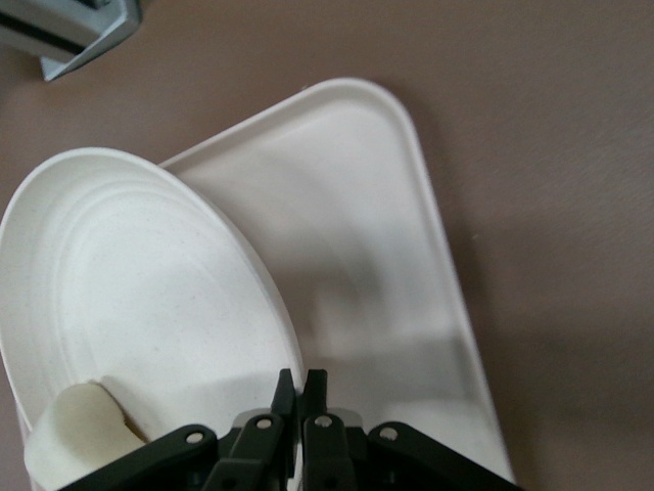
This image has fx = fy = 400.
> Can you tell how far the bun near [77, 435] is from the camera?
18.8 centimetres
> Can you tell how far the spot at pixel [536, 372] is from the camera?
14.2 centimetres
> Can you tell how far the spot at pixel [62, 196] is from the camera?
18.4 centimetres
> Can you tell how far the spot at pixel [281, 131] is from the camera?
17.8 centimetres
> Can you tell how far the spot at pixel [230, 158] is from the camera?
19.2 centimetres
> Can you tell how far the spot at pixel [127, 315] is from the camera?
19.9 centimetres
